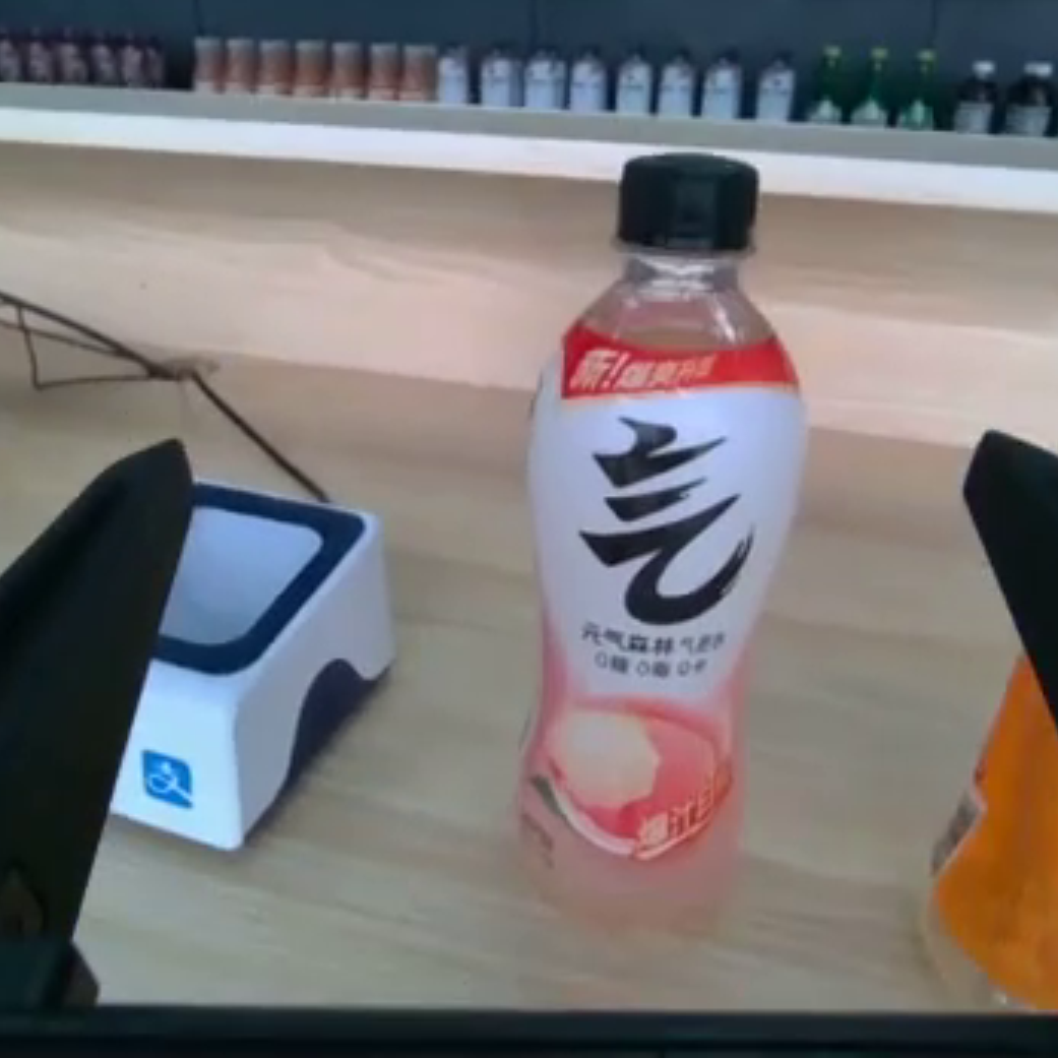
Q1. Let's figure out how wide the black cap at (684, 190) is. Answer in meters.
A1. ~0.020 m

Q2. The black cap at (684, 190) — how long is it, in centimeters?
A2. ~2.8 cm

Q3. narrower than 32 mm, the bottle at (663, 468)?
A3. no

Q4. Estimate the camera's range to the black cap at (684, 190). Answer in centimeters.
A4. ~20.3 cm

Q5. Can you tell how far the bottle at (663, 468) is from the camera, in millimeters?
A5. ~209 mm

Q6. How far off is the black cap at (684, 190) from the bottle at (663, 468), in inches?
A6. ~2.2 in

